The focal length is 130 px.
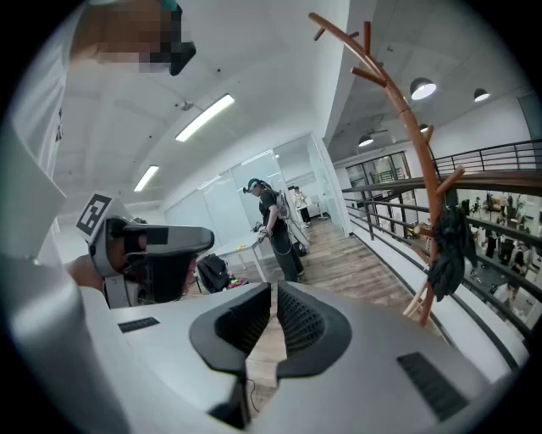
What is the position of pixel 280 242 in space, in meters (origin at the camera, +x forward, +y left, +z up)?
(1.690, -0.102, -0.342)

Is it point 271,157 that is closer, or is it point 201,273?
point 201,273

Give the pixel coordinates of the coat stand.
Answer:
(406, 126)

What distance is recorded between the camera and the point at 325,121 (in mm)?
2037

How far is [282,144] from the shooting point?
112.71 inches

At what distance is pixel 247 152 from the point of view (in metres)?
3.056

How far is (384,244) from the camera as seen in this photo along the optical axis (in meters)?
1.683

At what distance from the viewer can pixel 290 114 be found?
2.605m

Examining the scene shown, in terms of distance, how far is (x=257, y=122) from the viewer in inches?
110.18

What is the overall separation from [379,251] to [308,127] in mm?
2976

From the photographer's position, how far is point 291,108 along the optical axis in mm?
2549

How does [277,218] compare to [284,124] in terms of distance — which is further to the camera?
[284,124]

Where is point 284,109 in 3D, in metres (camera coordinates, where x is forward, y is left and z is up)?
(2.582, -0.291, 2.653)

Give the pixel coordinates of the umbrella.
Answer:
(447, 251)

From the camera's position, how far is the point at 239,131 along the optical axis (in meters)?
2.944

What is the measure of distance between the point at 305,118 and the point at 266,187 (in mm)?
2340

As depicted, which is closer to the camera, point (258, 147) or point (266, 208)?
point (266, 208)

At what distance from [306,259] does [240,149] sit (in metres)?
3.175

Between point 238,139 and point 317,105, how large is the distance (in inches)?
82.01
